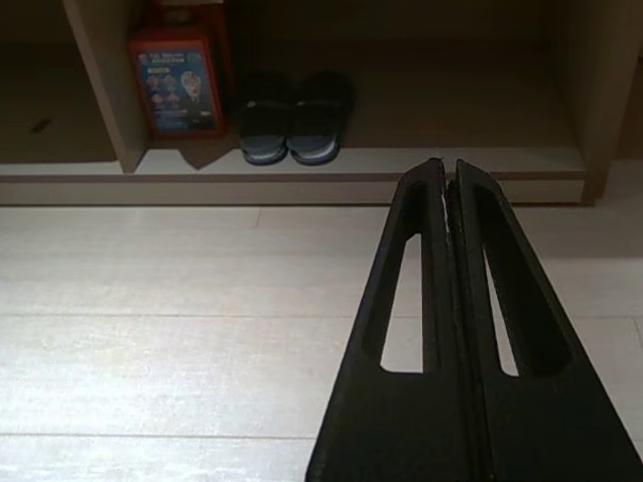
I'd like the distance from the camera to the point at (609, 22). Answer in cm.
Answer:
roughly 90.9 centimeters
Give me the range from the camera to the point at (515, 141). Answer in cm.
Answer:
roughly 112.0 centimeters
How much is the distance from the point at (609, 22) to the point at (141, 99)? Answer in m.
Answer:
roughly 0.789 meters
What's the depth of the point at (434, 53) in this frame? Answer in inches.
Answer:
roughly 54.2 inches
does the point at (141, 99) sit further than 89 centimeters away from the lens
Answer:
yes
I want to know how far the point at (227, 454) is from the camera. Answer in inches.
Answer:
roughly 32.6 inches
